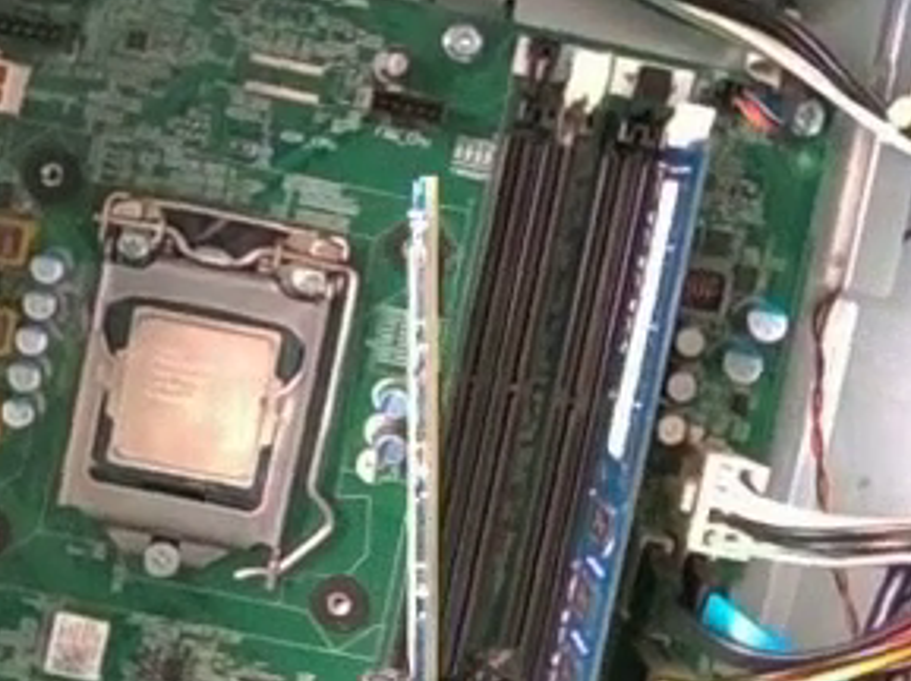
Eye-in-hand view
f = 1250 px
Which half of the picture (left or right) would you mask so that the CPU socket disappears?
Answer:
left
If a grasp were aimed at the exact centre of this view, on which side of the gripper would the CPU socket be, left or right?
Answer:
left
